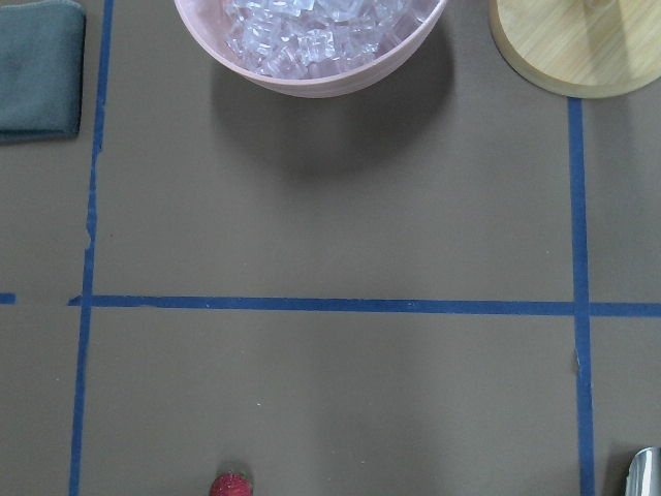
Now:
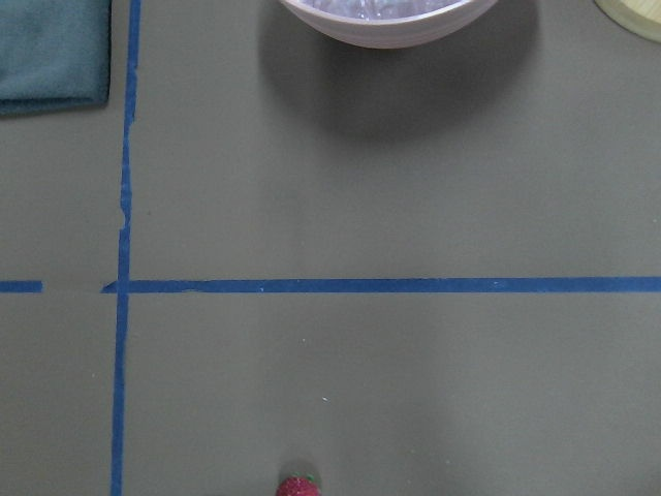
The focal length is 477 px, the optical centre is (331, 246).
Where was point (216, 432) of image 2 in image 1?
[163, 432]
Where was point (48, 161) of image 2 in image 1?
[23, 186]
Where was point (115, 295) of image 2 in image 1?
[79, 307]
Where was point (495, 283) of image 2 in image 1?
[409, 304]
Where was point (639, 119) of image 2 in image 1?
[538, 162]
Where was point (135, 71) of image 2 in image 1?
[103, 107]
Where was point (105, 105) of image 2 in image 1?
[76, 137]
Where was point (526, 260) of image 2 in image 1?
[436, 285]
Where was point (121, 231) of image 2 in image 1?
[86, 251]
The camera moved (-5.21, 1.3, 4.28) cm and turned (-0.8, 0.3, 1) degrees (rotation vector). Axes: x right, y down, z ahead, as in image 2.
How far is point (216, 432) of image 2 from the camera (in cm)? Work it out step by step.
Same point in image 1: (163, 432)
Lens distortion: small
With the camera's turn undone = (163, 432) rotated by (0.8, -0.3, -1) degrees = (164, 428)
Disparity in x = 164 - 216 = -52 px
Pixels from centre = 164 - 331 = -167 px
Depth = (focal length × move right - pixels from centre × move ahead) / disparity = (477 × (-5.21) - (-167) × 4.28) / (-52) = (-2485.17 - (-714.76)) / (-52) = -1770.41 / (-52) = 34.0 cm
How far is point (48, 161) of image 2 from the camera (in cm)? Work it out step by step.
Same point in image 1: (23, 186)
Lens distortion: small
With the camera's turn undone = (23, 186) rotated by (0.8, -0.3, -1) degrees = (18, 184)
Disparity in x = 18 - 48 = -30 px
Pixels from centre = 18 - 331 = -313 px
Depth = (focal length × move right - pixels from centre × move ahead) / disparity = (477 × (-5.21) - (-313) × 4.28) / (-30) = (-2485.17 - (-1339.64)) / (-30) = -1145.53 / (-30) = 38.2 cm
